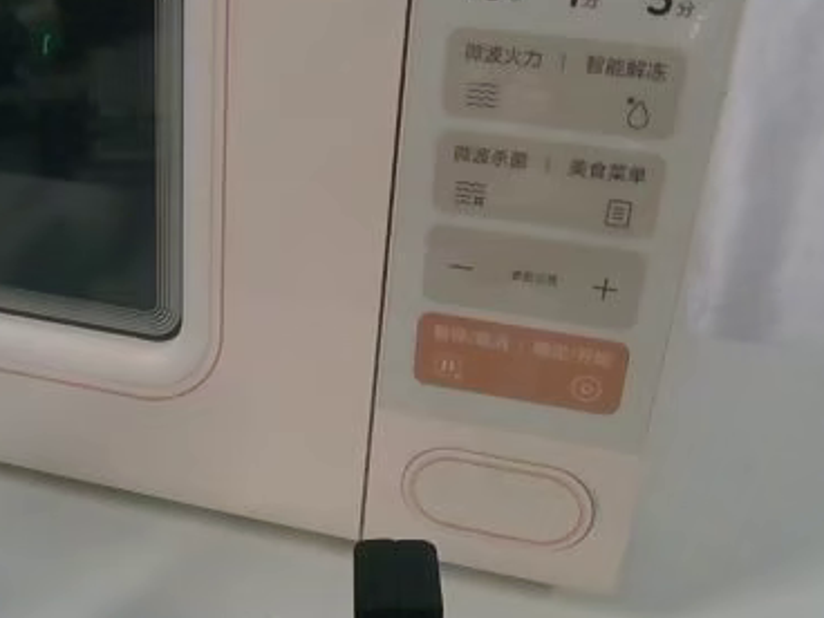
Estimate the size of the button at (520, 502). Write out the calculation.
True size ~ 5.7 cm
Opposite edges: (403, 481), (594, 516)
Apparent size = sqrt((594 - 403)**2 + (516 - 481)**2) = 194 px
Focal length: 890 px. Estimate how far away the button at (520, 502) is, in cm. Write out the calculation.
Depth = focal length * true size / apparent size = 890 * 5.7 / 194 = 26.1 cm
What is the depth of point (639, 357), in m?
0.237
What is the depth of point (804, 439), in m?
0.388
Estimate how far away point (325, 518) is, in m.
0.282
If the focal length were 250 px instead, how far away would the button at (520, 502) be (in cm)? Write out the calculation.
Depth = focal length * true size / apparent size = 250 * 5.7 / 194 = 7.3 cm
